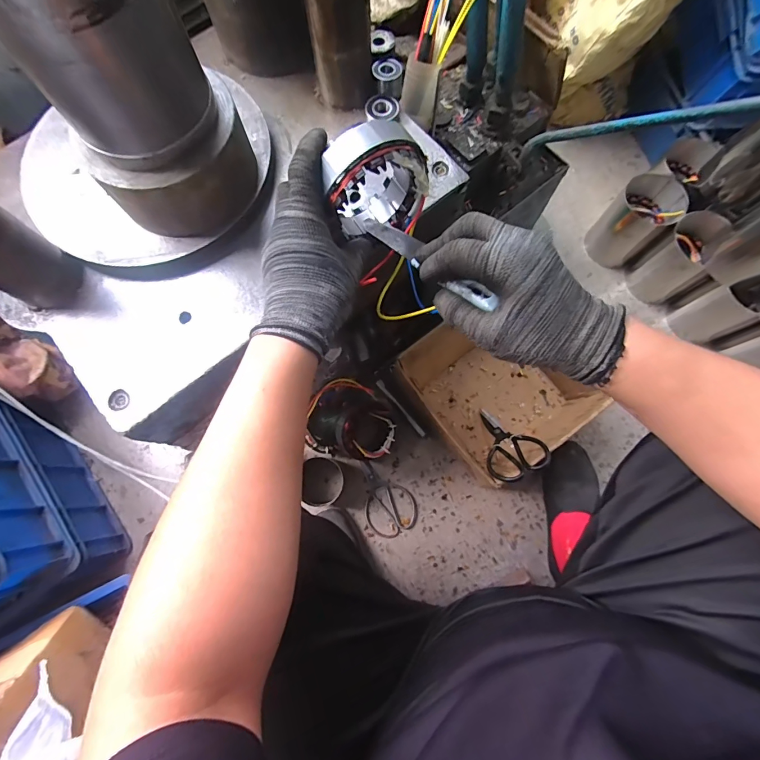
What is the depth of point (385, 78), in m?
0.442
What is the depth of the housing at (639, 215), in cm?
85.5
